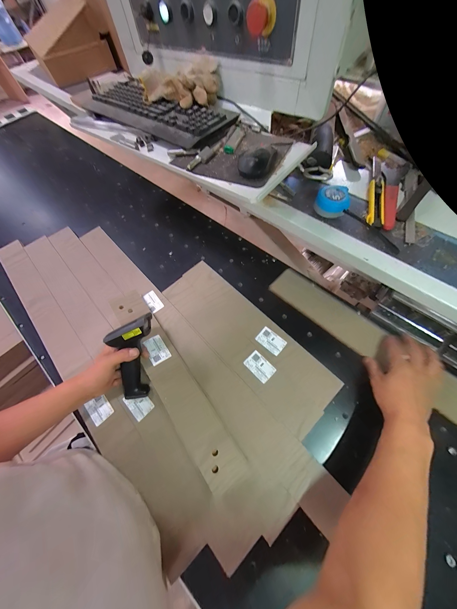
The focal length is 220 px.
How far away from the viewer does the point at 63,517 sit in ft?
0.81

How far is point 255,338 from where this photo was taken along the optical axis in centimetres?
48.8

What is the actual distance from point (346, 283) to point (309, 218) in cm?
39.1

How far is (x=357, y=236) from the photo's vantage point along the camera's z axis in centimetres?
45.8

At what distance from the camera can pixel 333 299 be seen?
0.53m

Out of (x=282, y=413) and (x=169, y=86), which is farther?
(x=169, y=86)

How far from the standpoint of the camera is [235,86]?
0.48 metres

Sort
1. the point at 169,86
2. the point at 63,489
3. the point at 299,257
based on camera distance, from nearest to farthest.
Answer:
1. the point at 63,489
2. the point at 169,86
3. the point at 299,257

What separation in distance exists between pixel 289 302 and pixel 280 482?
356 millimetres

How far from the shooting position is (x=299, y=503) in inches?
13.96

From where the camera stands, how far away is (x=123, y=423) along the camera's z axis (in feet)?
1.41

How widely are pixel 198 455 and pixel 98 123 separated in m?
0.83

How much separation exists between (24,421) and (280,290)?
0.56m

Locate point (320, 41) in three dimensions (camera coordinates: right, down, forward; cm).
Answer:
(15.2, -43.6, 36.1)

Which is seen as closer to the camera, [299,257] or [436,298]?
[436,298]

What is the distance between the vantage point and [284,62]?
400 millimetres

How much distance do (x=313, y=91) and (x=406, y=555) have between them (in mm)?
690

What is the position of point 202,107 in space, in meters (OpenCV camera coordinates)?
(-0.058, -0.442, 0.490)

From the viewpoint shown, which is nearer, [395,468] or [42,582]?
[42,582]

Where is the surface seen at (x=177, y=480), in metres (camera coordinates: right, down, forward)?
(-0.088, 0.304, 0.375)

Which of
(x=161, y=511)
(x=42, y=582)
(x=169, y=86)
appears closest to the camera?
(x=42, y=582)

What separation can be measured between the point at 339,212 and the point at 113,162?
0.90 m

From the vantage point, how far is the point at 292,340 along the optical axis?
47.9cm
